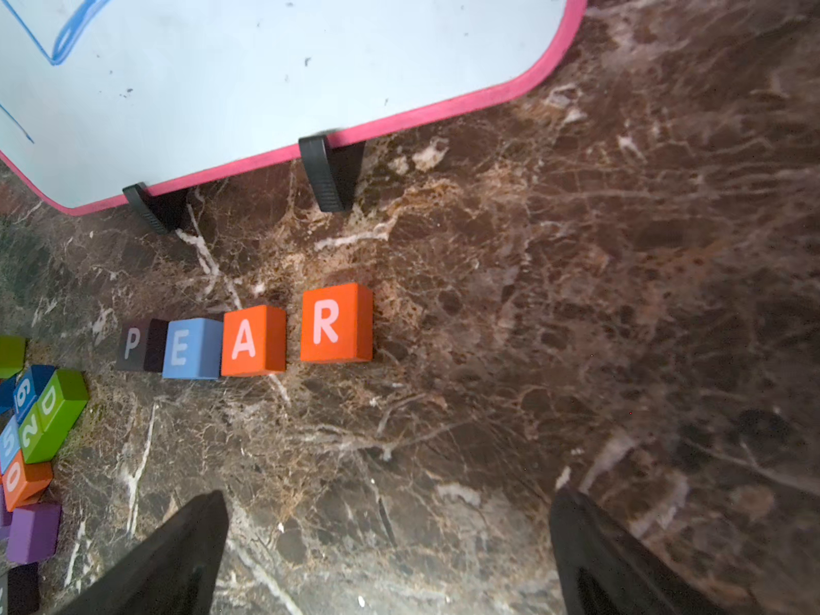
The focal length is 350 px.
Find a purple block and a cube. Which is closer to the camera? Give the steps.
Purple block: at (33, 539), depth ≈ 22.6 cm
Cube: at (2, 357), depth ≈ 29.8 cm
Comparison: 22.6 < 29.8
Answer: purple block
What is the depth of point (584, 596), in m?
0.08
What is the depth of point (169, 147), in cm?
18.8
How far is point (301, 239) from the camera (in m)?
0.18
